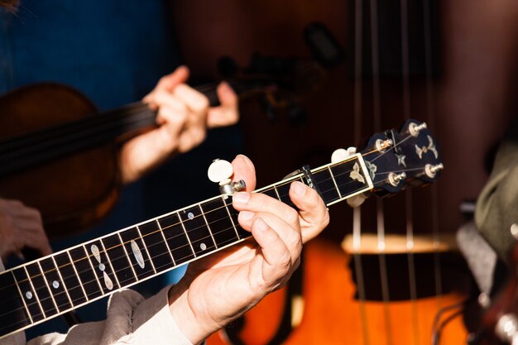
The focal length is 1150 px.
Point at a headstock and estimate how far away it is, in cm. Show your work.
Pixel: (402, 157)
Edge pixels: (369, 170), (437, 145)
Apparent span = √((437 − 369)² + (170 − 145)²) = 72 px
True span ≈ 6.7 cm
Distance = focal length × true span ÷ apparent span = 1150 × 6.7 ÷ 72 = 107.0 cm
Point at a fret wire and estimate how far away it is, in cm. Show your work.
Pixel: (21, 297)
Edge pixels: (11, 270), (32, 323)
Apparent span = √((32 − 11)² + (323 − 270)²) = 57 px
True span ≈ 4.9 cm
Distance = focal length × true span ÷ apparent span = 1150 × 4.9 ÷ 57 = 98.9 cm
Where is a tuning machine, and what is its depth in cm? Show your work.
Pixel: (224, 176)
Edge pixels: (212, 162), (237, 191)
Apparent span = √((237 − 212)² + (191 − 162)²) = 38 px
True span ≈ 3.3 cm
Distance = focal length × true span ÷ apparent span = 1150 × 3.3 ÷ 38 = 99.9 cm
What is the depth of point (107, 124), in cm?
134.8
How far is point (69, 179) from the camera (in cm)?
136.2
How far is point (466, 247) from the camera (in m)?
1.383
